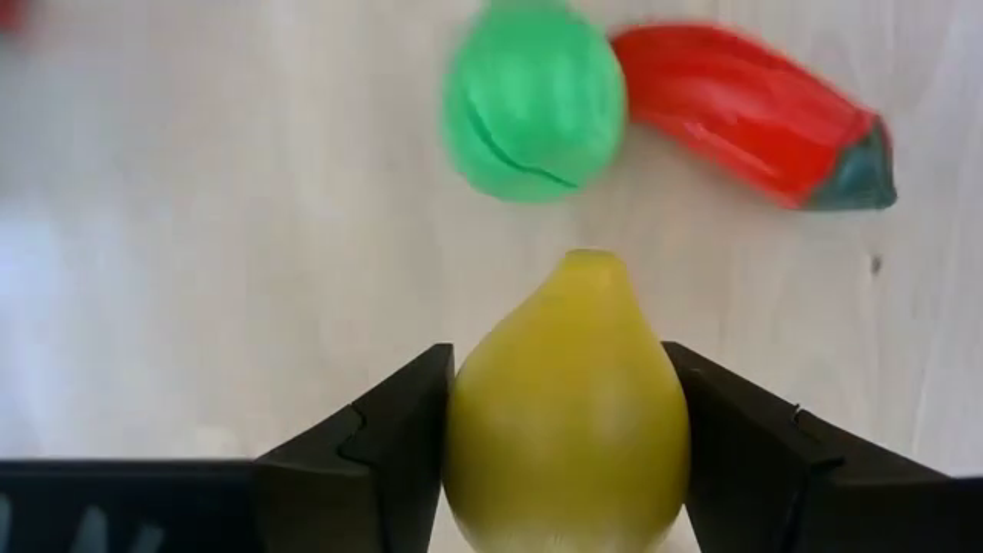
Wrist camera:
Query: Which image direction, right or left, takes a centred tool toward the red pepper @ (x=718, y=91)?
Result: right
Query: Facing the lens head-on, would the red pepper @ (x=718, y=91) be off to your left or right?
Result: left
